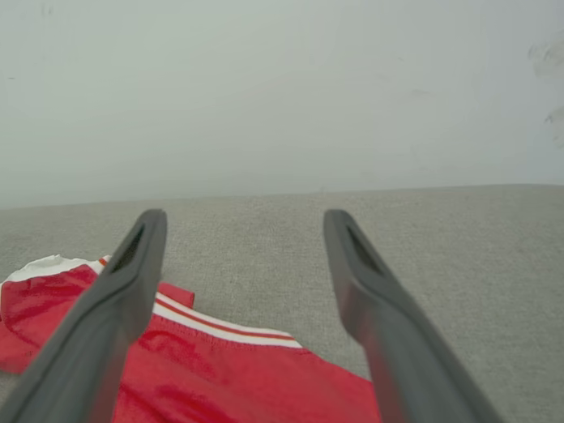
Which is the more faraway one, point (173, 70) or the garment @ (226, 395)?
Point (173, 70) is more distant.

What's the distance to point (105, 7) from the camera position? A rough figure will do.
I'd estimate 55 cm.

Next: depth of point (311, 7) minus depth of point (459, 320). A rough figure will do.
My estimate is 24 cm.

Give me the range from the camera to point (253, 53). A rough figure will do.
58 cm or so.

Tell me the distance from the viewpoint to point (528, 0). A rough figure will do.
54 cm.

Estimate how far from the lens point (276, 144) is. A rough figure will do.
The depth is 65 cm.

